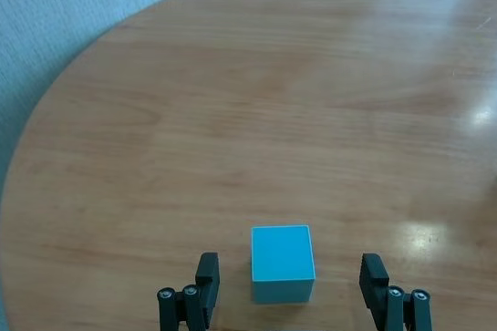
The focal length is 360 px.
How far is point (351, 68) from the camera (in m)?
0.33
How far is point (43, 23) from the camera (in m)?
0.33
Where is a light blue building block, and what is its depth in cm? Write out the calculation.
Position in the image: (283, 258)
Endpoints: (281, 226), (284, 302)
Span in the image = √((284 − 281)² + (302 − 226)²) = 76 px
Physical span ≈ 4.0 cm
Depth = focal length × physical span / span in the image = 360 × 4.0 / 76 = 18.9 cm
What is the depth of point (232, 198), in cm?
23.8
